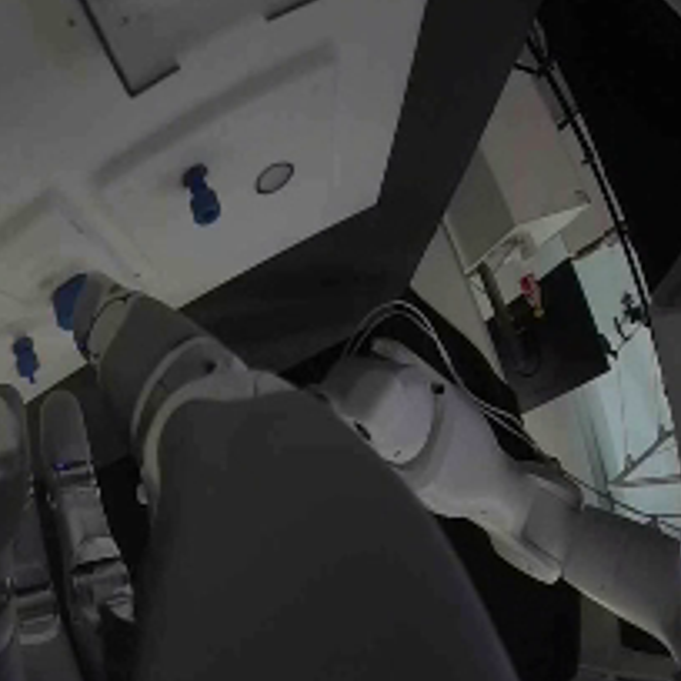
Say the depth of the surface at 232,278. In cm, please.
roughly 33.4 cm

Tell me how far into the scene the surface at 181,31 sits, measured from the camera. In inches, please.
roughly 4.8 in

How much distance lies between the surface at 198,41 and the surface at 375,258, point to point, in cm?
roughly 34.3 cm

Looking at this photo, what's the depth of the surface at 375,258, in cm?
roughly 46.4 cm

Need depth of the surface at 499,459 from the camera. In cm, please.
roughly 53.2 cm

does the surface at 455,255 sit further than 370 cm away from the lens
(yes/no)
no

